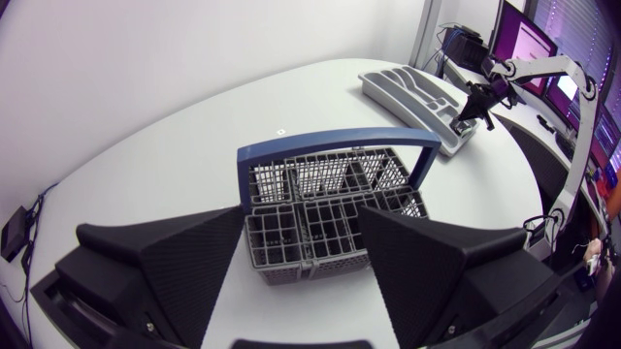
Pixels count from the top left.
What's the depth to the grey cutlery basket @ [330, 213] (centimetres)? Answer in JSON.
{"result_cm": 24.7}
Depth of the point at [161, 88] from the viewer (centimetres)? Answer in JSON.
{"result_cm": 49.8}
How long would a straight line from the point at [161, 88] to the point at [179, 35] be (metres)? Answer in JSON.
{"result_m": 0.155}
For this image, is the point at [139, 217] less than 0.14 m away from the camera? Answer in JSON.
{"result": false}
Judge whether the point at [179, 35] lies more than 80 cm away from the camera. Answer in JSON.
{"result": false}
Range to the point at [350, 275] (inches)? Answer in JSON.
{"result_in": 11.7}
